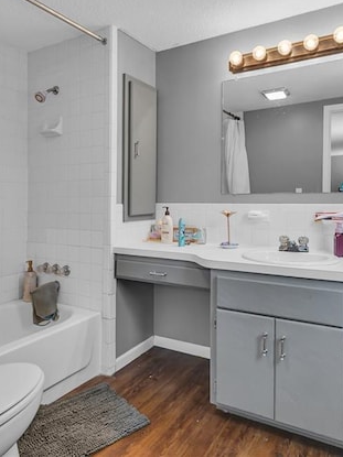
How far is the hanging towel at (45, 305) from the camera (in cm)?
232.4
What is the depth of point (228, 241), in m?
2.355
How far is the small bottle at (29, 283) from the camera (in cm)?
260.4
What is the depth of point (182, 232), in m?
2.336
